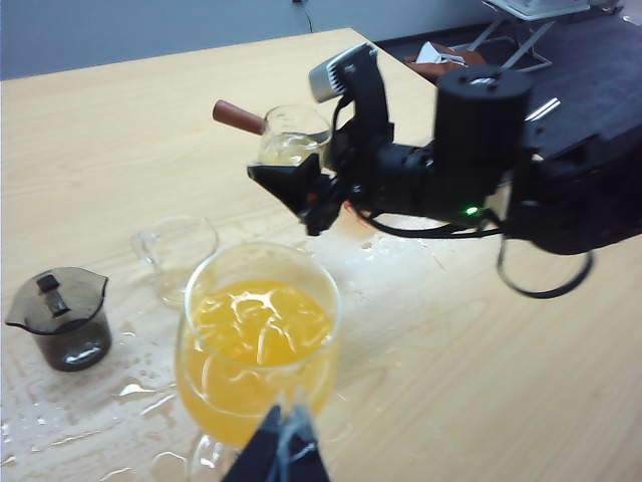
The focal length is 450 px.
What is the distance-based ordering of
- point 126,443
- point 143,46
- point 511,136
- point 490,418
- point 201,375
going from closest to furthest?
1. point 201,375
2. point 511,136
3. point 126,443
4. point 490,418
5. point 143,46

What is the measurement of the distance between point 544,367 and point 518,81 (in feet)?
0.925

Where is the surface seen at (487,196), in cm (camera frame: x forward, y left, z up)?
(32.5, -11.2, 3.3)

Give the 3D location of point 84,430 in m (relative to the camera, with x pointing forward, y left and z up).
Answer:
(0.328, 0.175, -0.135)

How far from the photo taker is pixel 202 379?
18.6cm

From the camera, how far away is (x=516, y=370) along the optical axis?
43.1 cm

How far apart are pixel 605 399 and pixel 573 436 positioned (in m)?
0.060

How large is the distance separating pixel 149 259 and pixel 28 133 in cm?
24.8

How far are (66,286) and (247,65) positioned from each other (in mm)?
506

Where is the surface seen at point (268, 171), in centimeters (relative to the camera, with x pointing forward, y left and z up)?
(35.9, 4.8, 5.6)

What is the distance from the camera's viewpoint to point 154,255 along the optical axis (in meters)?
0.445

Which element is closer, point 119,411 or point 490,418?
point 119,411

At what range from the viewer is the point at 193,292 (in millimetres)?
195

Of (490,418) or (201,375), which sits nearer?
(201,375)

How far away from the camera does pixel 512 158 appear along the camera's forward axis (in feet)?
1.000

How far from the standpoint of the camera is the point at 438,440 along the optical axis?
1.215ft

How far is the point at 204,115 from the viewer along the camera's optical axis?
0.623 m

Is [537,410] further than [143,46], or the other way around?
[143,46]

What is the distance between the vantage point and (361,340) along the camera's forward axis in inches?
16.58

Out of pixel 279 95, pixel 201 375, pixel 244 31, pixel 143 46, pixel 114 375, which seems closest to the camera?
pixel 201 375

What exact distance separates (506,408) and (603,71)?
3.693 m

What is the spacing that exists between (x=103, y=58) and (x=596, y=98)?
285.4 cm

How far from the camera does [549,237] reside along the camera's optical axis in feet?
1.056
